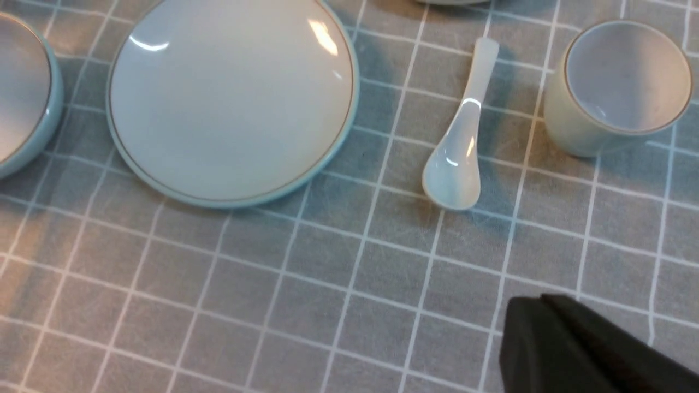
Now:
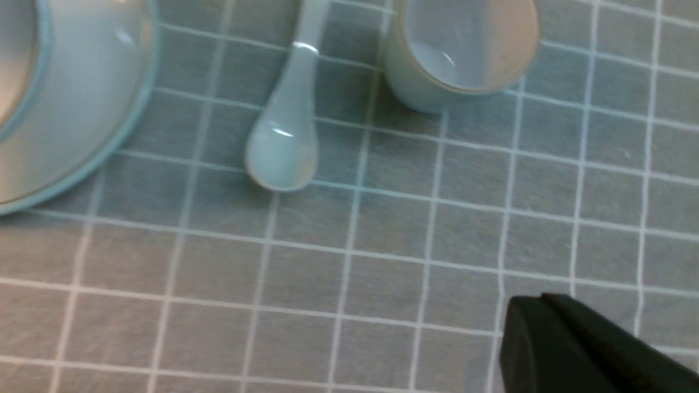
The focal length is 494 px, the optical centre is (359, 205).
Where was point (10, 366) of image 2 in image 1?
[225, 328]
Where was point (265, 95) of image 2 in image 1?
[438, 136]
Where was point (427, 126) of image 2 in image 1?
[581, 171]
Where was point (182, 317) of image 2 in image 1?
[359, 308]
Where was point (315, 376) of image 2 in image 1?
[466, 381]
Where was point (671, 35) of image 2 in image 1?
out of view
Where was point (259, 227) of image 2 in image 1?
[426, 243]
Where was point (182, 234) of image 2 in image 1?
[364, 241]
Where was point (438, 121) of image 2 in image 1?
[592, 166]
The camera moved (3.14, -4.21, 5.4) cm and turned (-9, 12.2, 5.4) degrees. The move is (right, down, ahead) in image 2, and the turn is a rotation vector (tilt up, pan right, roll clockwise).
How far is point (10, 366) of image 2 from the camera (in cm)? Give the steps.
In image 1: (225, 328)
Lens distortion: small
Corrected for the turn = (225, 328) rotated by (9, -12.2, -5.4) degrees = (119, 272)
Shift in x = 119 - 10 = 109 px
Pixels from centre = 119 - 359 = -240 px
Depth = (focal length * move right - pixels from centre * move ahead) / shift = (494 * 3.14 - (-240) * 5.4) / 109 = (1551.16 - (-1296)) / 109 = 2847.16 / 109 = 26.1 cm
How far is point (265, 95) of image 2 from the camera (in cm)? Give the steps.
In image 1: (438, 136)
Lens distortion: small
Corrected for the turn = (438, 136) rotated by (9, -12.2, -5.4) degrees = (322, 53)
Shift in x = 322 - 265 = 57 px
Pixels from centre = 322 - 359 = -37 px
Depth = (focal length * move right - pixels from centre * move ahead) / shift = (494 * 3.14 - (-37) * 5.4) / 57 = (1551.16 - (-199.8)) / 57 = 1750.96 / 57 = 30.7 cm
